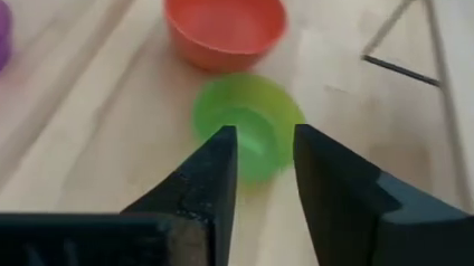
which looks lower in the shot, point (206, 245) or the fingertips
point (206, 245)

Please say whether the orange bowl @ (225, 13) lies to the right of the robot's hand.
no

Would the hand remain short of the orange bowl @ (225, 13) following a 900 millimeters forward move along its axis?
no

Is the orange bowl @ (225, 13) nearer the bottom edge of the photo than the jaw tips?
no

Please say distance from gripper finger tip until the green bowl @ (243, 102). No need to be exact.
around 12 inches

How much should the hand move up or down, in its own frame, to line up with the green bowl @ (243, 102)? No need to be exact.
down 5 inches

